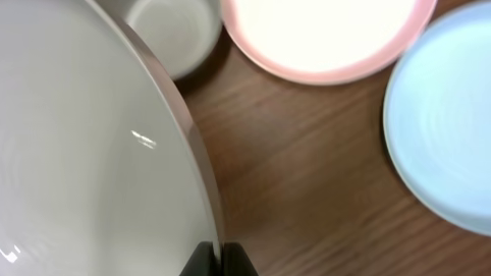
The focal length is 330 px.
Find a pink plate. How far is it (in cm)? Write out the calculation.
Location: (325, 14)
Edge pixels: (225, 22), (427, 22)
Size in pixels = 427 - 225 = 202 px
True size ≈ 17.1 cm
Distance from the camera = focal length × true size / size in pixels = 330 × 17.1 / 202 = 27.9 cm
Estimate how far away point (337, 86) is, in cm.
29.0
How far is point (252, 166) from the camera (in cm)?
30.1
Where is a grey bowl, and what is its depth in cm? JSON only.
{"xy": [168, 10], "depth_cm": 31.9}
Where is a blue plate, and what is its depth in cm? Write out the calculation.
Location: (468, 112)
Edge pixels: (463, 6), (463, 227)
Size in pixels = 227 - 6 = 221 px
True size ≈ 18.0 cm
Distance from the camera = focal length × true size / size in pixels = 330 × 18.0 / 221 = 26.9 cm
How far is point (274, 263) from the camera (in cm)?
29.5
